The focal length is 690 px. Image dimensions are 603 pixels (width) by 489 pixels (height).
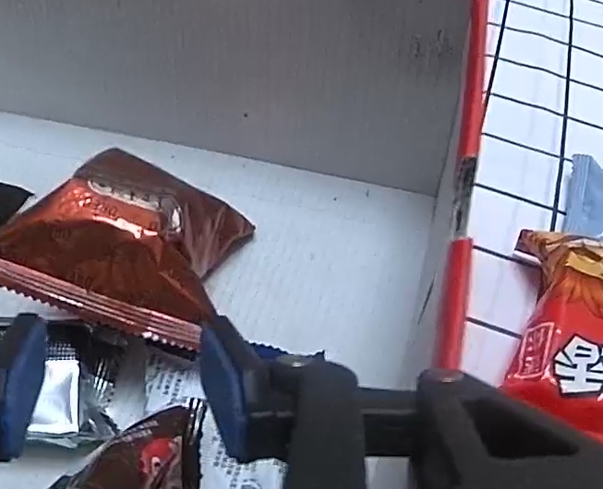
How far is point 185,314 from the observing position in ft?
0.73

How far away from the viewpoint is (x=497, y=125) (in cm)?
36.1

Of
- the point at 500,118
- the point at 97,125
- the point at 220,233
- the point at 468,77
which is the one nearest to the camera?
the point at 468,77

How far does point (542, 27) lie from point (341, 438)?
0.42 m

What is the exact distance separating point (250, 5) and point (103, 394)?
163 millimetres

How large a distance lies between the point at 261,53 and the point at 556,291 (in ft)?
0.51

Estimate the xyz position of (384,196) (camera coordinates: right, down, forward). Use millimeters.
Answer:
(39, -21, 318)

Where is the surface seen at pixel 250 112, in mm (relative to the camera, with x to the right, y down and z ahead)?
(-22, -60, 308)

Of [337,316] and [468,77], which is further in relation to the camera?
[337,316]

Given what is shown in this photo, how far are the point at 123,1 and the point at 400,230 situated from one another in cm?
15.9

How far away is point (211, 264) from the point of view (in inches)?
10.55

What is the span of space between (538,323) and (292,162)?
14.0 cm

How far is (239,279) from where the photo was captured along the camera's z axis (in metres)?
0.29

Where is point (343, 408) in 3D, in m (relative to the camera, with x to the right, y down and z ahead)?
(0.006, 0.021, 0.088)

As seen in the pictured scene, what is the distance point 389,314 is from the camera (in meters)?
0.28

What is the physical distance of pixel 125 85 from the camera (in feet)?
1.03

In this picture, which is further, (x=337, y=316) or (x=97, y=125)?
(x=97, y=125)

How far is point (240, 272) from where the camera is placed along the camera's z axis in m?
0.29

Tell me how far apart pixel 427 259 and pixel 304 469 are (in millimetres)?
220

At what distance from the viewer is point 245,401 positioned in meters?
0.10

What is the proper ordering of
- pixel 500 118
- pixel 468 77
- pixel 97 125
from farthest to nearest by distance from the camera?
pixel 500 118 → pixel 97 125 → pixel 468 77

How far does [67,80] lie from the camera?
320mm
